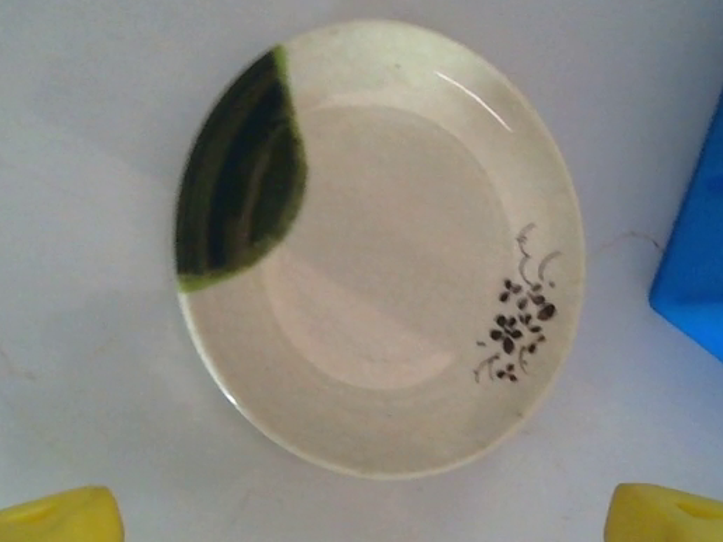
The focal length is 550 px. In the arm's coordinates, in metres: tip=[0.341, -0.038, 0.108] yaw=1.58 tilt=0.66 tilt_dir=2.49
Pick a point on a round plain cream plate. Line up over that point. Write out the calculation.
Round plain cream plate: at (379, 235)
Spot straight below the gripper: (241, 433)
Error right in the picture ≈ 0.048 m
Error up in the picture ≈ 0.066 m
Picture right, in the arm's axes = (cos(yaw), sin(yaw)) = (cos(1.58), sin(1.58)) = (-0.009, 1.000)
Picture up, in the arm's axes = (-sin(yaw), cos(yaw)) = (-1.000, -0.009)
Move = error right × picture right + error up × picture up = 0.048 × (-0.009, 1.000) + 0.066 × (-1.000, -0.009) = (-0.066, 0.047) m
New position = tip + move = (0.341, -0.038) + (-0.066, 0.047) = (0.275, 0.009) m
Distance to move = √((-0.066)² + 0.047²) = 0.081 m
Lined up to begin with (within 0.02 m)? 0.081 ≥ 0.02, so no
